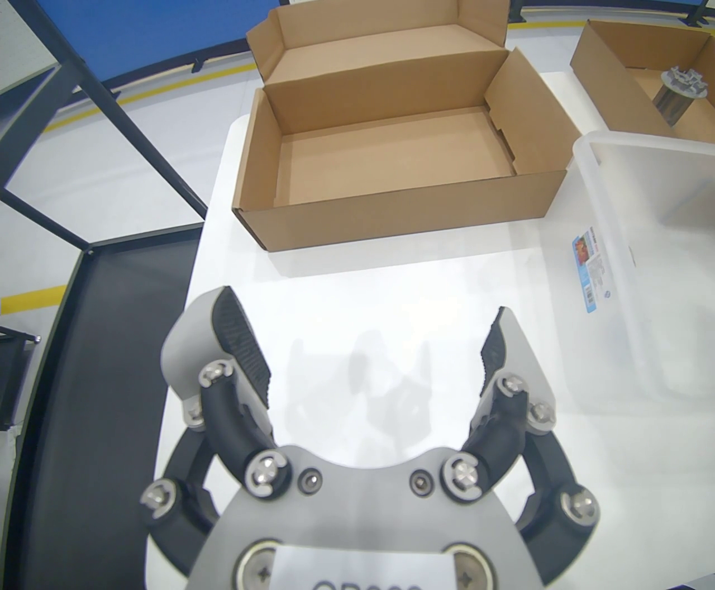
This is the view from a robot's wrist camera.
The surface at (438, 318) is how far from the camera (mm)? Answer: 241 mm
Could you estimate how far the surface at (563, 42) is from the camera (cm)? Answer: 123.8 cm
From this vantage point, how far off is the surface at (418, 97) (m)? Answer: 0.341 m
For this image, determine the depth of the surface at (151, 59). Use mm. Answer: 1366 mm
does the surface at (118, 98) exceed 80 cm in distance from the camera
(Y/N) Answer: Y
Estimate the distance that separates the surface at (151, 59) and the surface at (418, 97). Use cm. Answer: 191.9 cm
